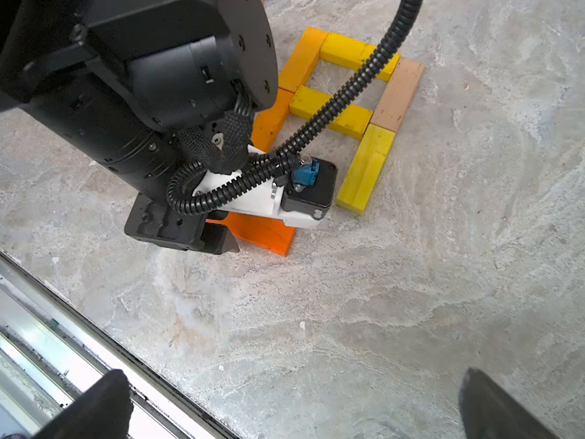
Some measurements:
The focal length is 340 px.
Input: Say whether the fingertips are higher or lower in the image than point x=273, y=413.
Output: Higher.
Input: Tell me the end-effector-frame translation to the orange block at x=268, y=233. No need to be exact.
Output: Left by 0.02 metres, down by 0.10 metres and forward by 0.22 metres.
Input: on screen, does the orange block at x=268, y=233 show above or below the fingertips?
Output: Above.
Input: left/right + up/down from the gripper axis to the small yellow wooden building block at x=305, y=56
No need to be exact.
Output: Right by 0.02 metres and up by 0.04 metres.
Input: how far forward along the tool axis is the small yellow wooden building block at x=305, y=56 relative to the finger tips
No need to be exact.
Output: 0.37 metres.
